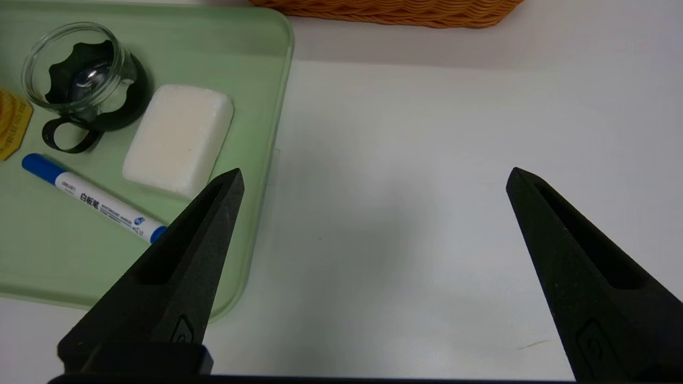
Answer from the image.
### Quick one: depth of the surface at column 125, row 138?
Roughly 29.5 cm.

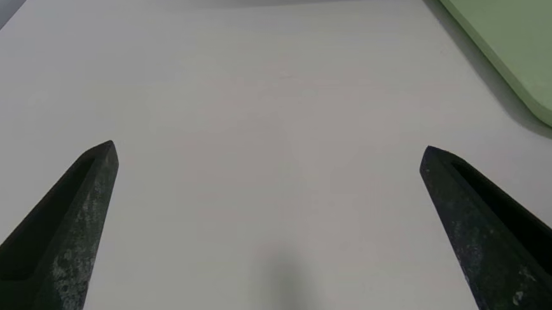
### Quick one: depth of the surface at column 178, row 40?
Roughly 36.2 cm.

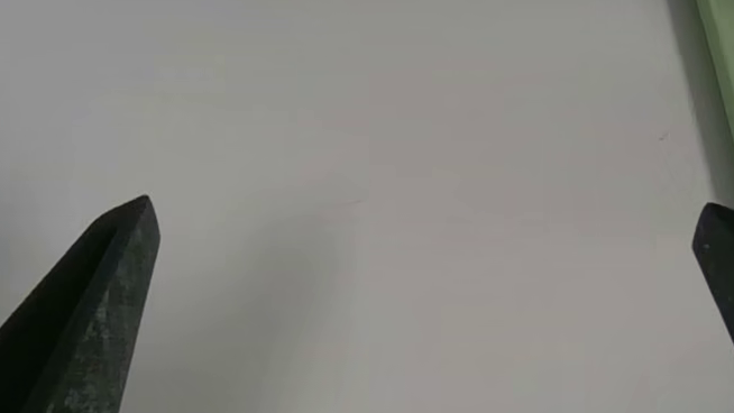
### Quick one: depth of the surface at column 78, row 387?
Roughly 8.7 cm.

